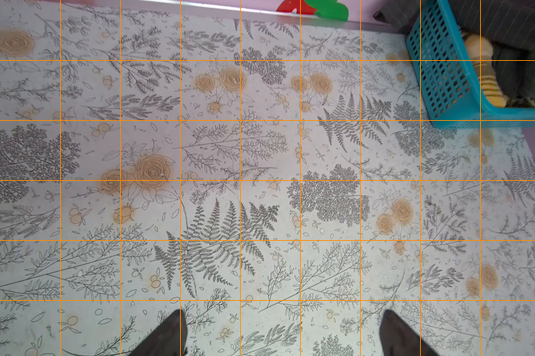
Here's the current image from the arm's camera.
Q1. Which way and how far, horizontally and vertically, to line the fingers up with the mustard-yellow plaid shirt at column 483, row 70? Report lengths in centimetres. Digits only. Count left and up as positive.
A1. (-29.4, 8.8)

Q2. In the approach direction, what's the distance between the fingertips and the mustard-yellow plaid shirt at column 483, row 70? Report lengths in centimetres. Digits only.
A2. 30.6

